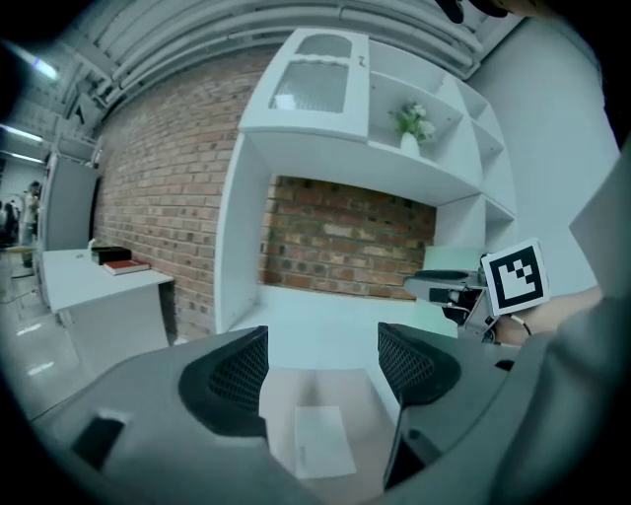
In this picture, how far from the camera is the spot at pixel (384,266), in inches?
24.3
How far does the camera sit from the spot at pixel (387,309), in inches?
21.6
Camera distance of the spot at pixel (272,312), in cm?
52.2
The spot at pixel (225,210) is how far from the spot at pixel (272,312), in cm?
39.3
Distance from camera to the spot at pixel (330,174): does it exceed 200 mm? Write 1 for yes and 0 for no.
1
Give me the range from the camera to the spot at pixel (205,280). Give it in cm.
60.7
